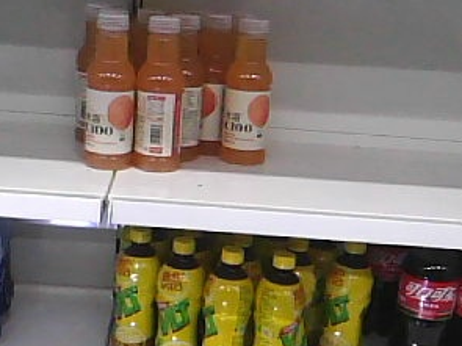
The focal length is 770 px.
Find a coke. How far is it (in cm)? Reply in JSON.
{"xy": [428, 285], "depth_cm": 101.6}
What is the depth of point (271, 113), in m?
1.078
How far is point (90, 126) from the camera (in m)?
0.953
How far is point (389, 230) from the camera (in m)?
0.881
